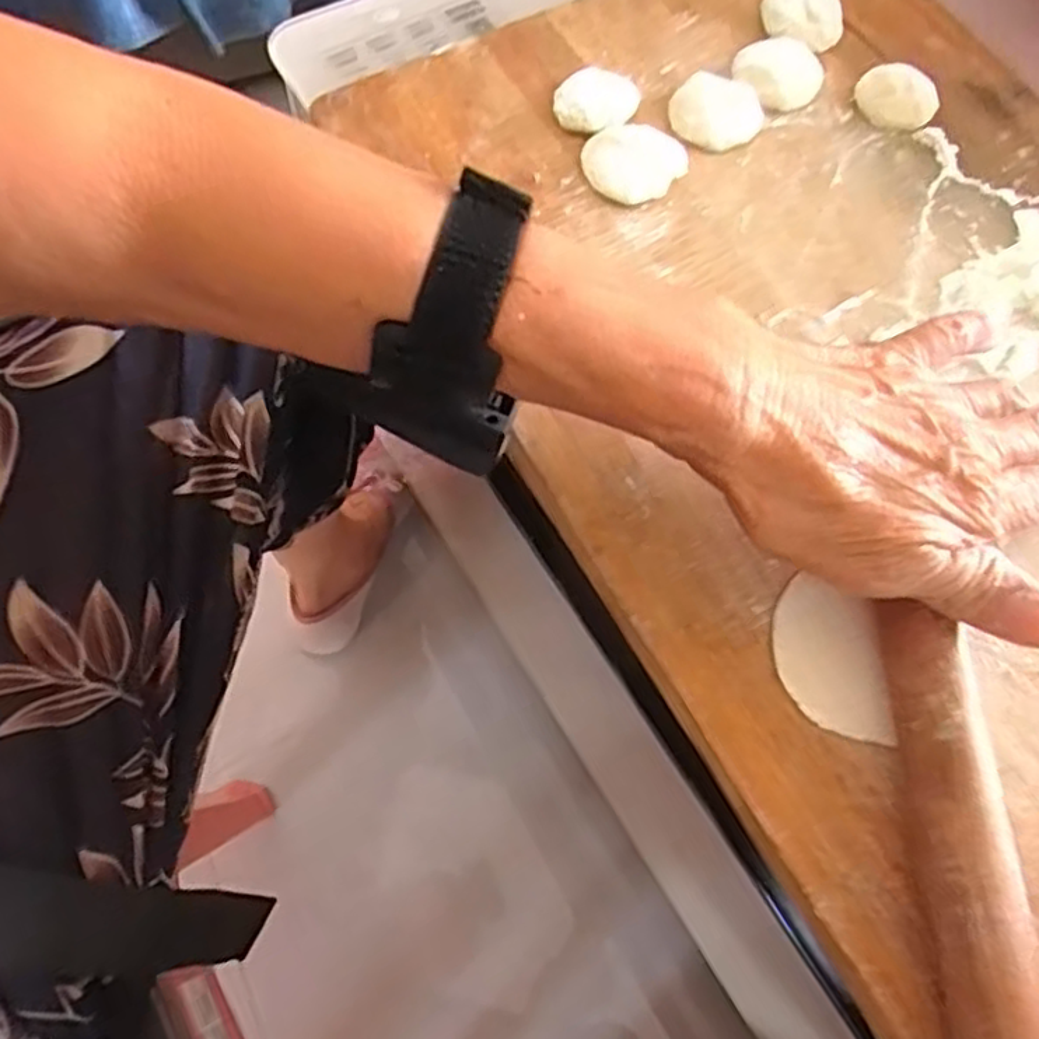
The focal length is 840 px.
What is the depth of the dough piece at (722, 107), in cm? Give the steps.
Edges: (667, 114), (764, 114)
Actual size: about 4.3 cm
Size in the image = 764 - 667 = 97 px
Distance = focal length * actual size / size in the image = 840 * 4.3 / 97 = 37.2 cm
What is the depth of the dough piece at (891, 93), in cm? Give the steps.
Edges: (853, 99), (939, 99)
Actual size: about 3.9 cm
Size in the image = 939 - 853 = 86 px
Distance = focal length * actual size / size in the image = 840 * 3.9 / 86 = 38.1 cm
